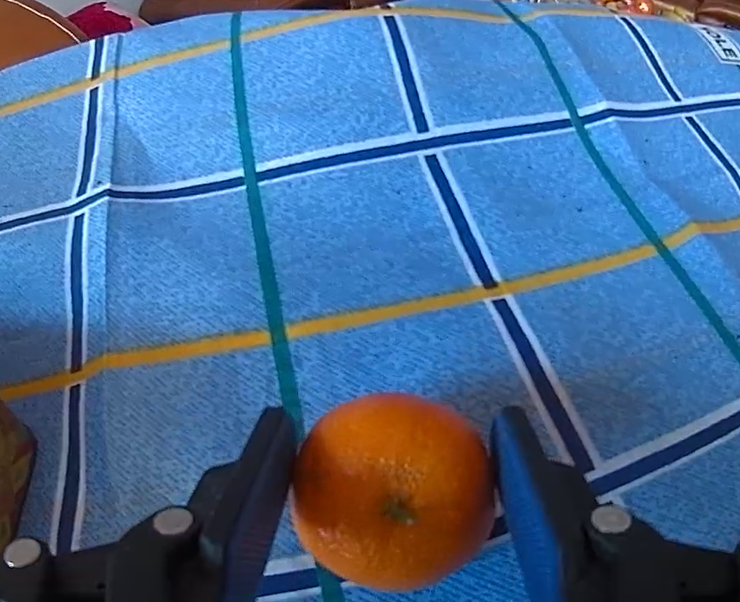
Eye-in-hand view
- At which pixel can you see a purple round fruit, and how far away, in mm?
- The camera can't see the purple round fruit from here.
- Estimate the distance between the camera and the spot at pixel column 683, row 91.
- Roughly 244 mm from the viewpoint.
- Locate an orange mandarin and estimate the distance from the camera (mm).
- column 395, row 491, 99 mm
- Where in the image can you see the blue checked cloth?
- column 494, row 182
